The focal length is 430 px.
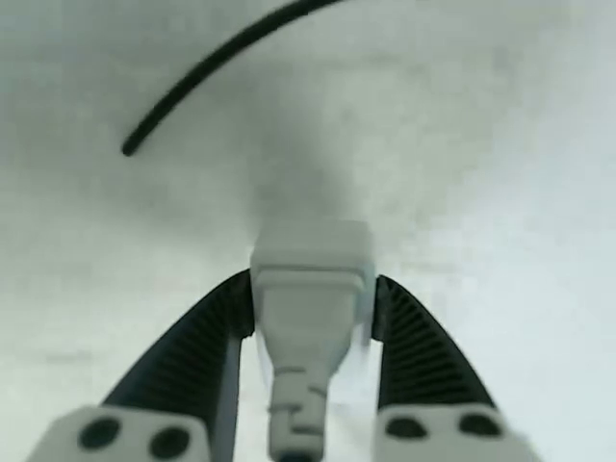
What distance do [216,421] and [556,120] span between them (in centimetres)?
11.6

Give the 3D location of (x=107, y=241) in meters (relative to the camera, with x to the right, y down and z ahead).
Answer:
(-0.062, 0.003, 0.128)

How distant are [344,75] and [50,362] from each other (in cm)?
13.2

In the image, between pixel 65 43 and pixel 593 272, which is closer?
pixel 65 43

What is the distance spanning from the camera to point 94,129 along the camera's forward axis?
11.4 centimetres

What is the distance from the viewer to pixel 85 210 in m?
0.123

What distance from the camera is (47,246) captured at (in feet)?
0.418

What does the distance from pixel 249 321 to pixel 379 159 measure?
58 mm

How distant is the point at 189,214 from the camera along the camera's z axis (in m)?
0.127

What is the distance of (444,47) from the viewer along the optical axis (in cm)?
11.1

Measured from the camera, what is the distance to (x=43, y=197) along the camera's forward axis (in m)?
0.121

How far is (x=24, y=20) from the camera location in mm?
101

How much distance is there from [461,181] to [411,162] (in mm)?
17

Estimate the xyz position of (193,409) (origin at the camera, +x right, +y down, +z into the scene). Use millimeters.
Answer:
(-23, 34, 83)

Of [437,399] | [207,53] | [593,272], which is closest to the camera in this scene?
[437,399]

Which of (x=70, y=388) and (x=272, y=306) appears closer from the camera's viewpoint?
(x=272, y=306)

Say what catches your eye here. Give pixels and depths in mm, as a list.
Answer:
- boxy white plastic connector (310,253): 108 mm
- matte table (500,144): 125 mm

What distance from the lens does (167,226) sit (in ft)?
0.419
